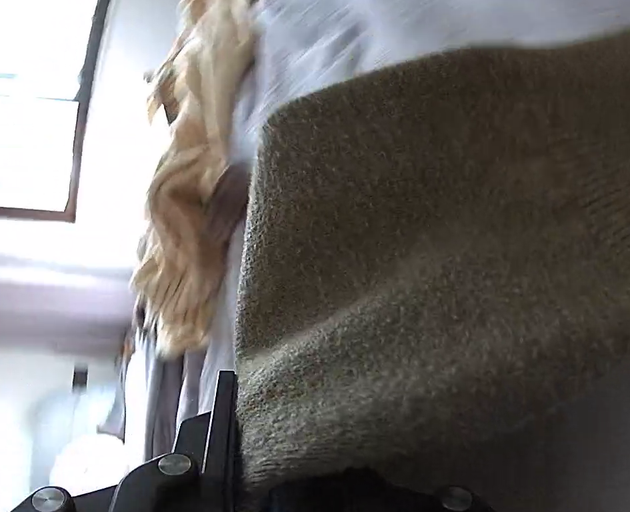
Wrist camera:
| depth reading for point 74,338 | 2.06 metres |
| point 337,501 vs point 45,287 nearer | Point 337,501 |
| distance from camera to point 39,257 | 1.77 metres |
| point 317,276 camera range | 0.10 metres |
